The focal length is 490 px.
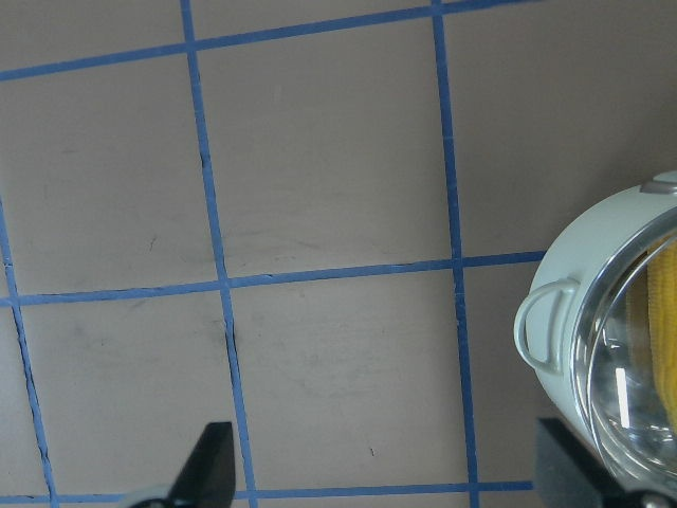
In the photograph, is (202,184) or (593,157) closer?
(593,157)

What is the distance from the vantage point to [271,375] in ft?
1.688

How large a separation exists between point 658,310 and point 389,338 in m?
0.234

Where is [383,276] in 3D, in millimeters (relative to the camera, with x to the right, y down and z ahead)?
(40, 24, 488)

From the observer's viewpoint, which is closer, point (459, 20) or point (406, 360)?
point (459, 20)

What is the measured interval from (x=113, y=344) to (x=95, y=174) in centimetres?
18.2

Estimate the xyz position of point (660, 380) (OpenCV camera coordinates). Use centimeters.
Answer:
(26.6, 10.7, 40.8)

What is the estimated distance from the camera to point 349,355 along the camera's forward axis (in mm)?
502

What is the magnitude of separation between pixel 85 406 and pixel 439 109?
1.618 feet

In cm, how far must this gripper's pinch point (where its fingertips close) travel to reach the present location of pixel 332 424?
37.5

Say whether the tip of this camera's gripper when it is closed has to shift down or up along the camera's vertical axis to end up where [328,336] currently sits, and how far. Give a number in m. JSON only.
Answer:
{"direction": "down", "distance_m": 0.027}

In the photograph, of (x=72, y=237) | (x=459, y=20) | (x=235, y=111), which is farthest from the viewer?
(x=72, y=237)

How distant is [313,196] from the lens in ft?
1.589

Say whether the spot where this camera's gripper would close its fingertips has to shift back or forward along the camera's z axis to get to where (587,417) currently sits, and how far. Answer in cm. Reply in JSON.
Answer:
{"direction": "forward", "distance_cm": 19.2}

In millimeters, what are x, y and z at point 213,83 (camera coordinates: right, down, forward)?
(-127, -167, 479)

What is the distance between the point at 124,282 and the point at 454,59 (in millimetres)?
400

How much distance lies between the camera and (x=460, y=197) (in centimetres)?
47.0

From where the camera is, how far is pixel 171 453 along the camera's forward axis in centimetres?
53.9

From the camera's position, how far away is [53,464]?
557 mm

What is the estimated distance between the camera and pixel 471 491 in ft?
1.666

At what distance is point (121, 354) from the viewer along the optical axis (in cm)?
52.9

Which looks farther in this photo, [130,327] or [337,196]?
[130,327]

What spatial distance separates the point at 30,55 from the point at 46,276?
9.01 inches

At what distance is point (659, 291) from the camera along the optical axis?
1.266ft

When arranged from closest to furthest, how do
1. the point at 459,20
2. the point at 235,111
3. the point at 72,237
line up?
the point at 459,20 < the point at 235,111 < the point at 72,237

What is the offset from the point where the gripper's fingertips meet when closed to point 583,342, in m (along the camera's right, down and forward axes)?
(0.158, 0.004, 0.184)

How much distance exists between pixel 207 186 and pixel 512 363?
352mm
